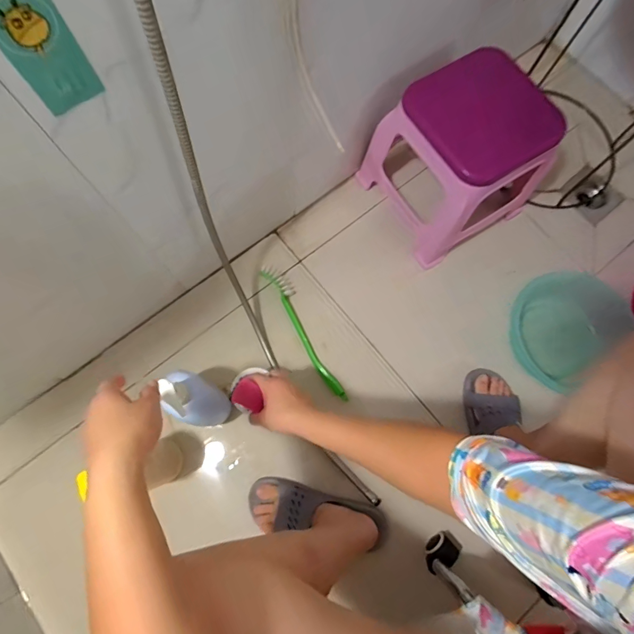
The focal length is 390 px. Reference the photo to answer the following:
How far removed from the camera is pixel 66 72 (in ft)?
1.204

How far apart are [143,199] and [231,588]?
1.643ft

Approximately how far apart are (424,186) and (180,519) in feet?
2.918

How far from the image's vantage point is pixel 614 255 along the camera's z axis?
104.1 cm

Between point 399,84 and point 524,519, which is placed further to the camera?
point 399,84

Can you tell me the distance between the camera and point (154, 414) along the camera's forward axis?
0.369 m

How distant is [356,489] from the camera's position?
30.96 inches

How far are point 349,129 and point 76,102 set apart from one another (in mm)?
514

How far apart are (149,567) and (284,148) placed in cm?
63.2

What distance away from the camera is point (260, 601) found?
34.8cm

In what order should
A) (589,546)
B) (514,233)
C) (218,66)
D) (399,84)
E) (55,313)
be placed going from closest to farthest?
(589,546), (218,66), (55,313), (399,84), (514,233)

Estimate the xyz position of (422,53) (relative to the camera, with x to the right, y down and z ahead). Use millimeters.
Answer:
(233, -579, 853)

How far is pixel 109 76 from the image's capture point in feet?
1.293

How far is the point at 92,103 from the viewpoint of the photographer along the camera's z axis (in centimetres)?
40.7

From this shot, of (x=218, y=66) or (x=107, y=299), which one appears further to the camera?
(x=107, y=299)

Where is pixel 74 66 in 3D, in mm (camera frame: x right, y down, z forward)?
(-228, -236, 366)

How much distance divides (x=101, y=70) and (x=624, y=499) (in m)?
0.572

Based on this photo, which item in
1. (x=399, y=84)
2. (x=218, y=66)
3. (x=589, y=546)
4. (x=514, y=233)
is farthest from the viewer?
(x=514, y=233)

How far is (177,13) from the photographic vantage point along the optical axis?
449 mm

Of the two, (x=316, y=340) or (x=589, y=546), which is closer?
(x=589, y=546)

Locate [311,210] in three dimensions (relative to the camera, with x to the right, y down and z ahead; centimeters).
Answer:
(-1.4, -26.4, 96.5)

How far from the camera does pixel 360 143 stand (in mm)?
871

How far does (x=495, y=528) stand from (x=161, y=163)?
22.23 inches
